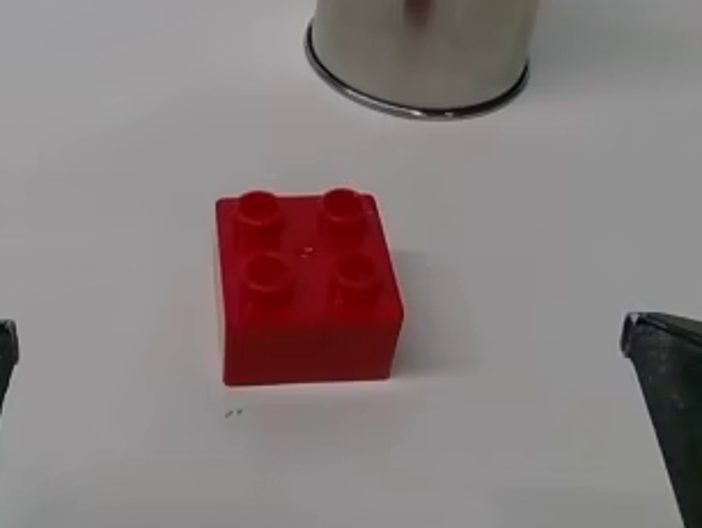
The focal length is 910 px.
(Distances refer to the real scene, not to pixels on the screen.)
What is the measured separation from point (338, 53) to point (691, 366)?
15.5cm

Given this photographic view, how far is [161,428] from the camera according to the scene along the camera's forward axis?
6.16 inches

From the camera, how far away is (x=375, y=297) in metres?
0.160

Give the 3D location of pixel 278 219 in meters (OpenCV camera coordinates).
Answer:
(-0.014, -0.008, 0.167)

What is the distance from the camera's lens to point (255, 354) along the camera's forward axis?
0.525ft

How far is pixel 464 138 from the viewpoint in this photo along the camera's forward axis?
22.8cm

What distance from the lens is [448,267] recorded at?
0.641 feet

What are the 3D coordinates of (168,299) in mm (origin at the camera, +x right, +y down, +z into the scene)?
(-36, 7, 178)

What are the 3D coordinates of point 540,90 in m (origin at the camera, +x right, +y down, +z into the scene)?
(0.049, -0.045, 0.245)

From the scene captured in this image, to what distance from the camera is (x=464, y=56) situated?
0.734 feet

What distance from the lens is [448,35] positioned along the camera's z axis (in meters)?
0.219

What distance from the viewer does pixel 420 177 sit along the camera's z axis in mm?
216

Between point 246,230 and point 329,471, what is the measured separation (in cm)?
4.5

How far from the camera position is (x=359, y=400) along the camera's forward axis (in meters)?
0.168
